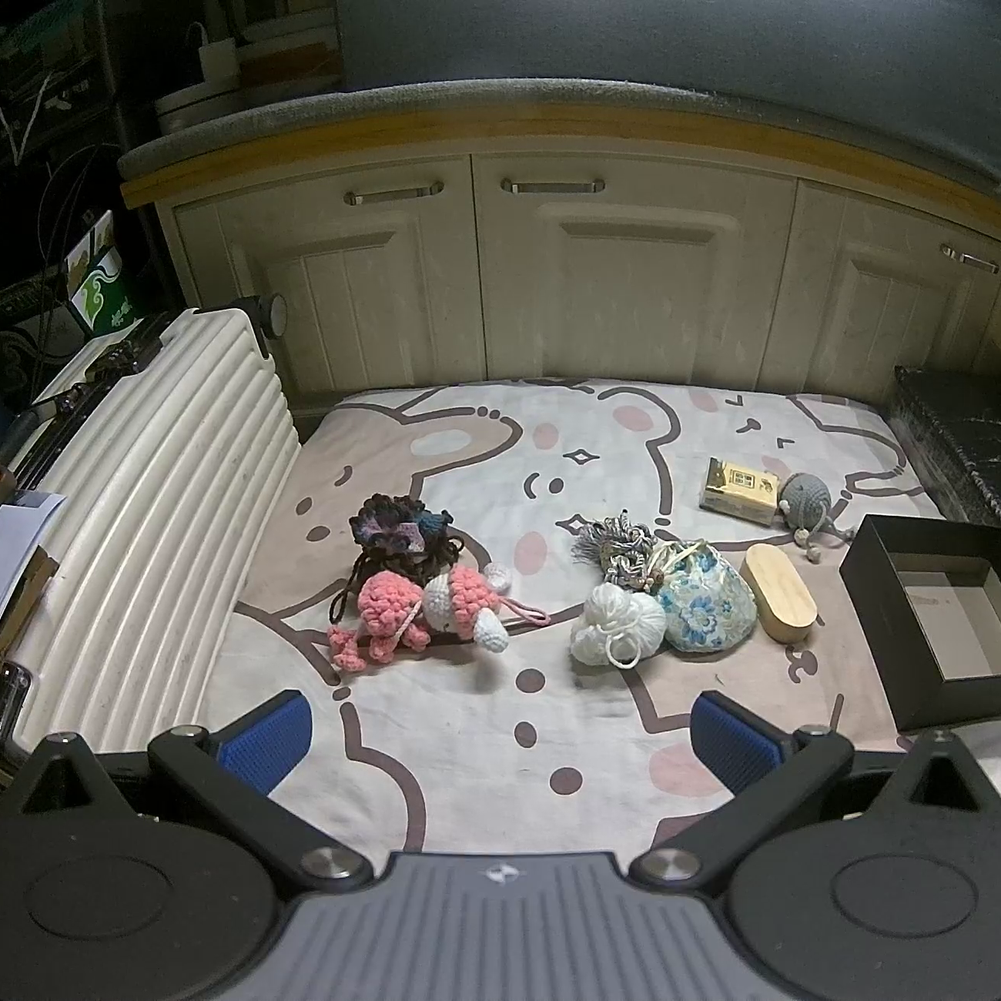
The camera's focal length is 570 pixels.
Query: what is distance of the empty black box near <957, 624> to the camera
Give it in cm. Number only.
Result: 36.0
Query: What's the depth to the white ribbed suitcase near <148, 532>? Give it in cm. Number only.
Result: 35.9
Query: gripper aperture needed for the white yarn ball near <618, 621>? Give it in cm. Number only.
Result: 5.7
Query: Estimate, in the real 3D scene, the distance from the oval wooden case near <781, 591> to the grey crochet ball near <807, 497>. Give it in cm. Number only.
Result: 11.1
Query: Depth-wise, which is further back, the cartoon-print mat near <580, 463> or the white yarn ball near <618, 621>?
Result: cartoon-print mat
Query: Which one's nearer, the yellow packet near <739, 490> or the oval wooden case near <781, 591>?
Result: oval wooden case
